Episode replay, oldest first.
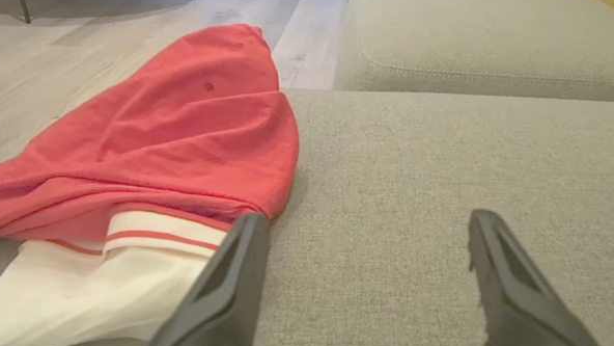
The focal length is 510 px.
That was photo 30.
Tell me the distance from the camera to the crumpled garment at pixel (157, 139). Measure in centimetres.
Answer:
33.5 cm.
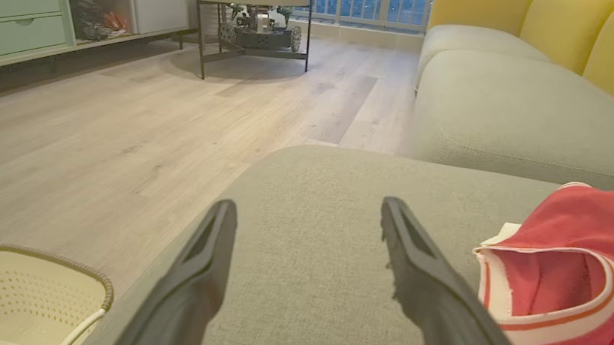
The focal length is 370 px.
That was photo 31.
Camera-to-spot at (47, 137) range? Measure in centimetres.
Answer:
130.6 cm.
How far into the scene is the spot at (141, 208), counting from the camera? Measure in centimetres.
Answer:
101.7 cm.
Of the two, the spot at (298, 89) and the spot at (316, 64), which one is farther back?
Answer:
The spot at (316, 64).
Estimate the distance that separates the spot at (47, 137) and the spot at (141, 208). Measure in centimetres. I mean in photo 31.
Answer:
60.6 cm.
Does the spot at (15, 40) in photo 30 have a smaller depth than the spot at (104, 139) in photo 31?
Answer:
No.
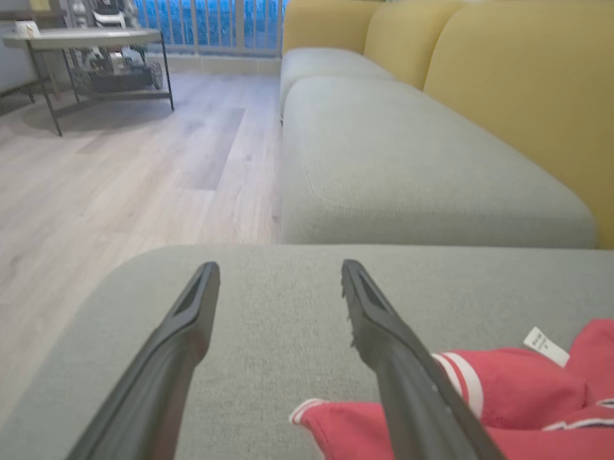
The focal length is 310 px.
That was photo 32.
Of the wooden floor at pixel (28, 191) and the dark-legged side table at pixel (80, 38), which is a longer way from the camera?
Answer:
The dark-legged side table.
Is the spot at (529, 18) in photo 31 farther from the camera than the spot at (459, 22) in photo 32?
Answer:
Yes.
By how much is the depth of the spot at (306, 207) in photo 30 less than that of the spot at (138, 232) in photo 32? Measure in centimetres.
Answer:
62.3 cm.
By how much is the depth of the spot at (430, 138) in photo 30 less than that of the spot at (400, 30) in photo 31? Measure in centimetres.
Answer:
301.5 cm.
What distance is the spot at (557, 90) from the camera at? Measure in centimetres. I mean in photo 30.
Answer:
70.6 cm.
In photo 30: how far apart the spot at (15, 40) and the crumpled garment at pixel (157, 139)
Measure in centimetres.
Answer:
169.4 cm.
